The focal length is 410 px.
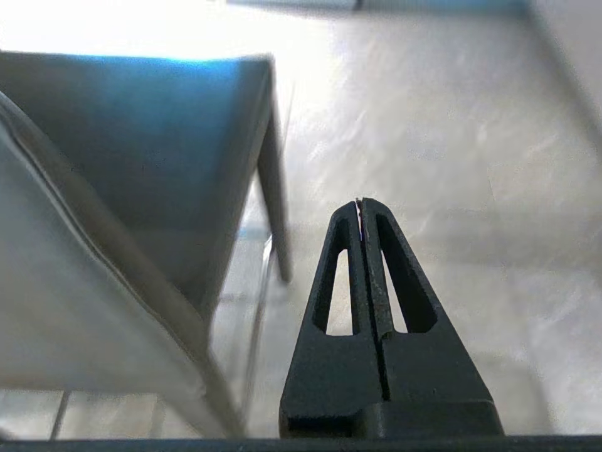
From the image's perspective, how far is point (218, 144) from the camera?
424 mm

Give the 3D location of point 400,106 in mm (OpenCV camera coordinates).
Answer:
(348, -416, 1393)

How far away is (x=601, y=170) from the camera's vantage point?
1.163 m

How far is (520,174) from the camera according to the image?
3.843ft

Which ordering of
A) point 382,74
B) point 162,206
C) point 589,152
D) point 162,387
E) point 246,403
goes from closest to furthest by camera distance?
point 162,387
point 162,206
point 246,403
point 589,152
point 382,74

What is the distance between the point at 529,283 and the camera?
0.946 m

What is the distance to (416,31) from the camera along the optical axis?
5.574 feet

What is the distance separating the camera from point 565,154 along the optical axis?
47.77 inches

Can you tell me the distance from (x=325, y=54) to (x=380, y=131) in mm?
501

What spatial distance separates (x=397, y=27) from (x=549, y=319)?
1.372m

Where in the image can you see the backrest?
(19,264)

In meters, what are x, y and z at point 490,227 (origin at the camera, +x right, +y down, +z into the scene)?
(0.512, 0.004, 1.059)

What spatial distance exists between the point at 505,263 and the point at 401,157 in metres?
0.450

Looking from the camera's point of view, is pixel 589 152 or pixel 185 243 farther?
pixel 589 152

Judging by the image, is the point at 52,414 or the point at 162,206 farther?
the point at 52,414

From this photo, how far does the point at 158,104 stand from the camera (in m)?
0.465

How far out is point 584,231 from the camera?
1.030 meters

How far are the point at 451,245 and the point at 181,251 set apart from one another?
843 millimetres
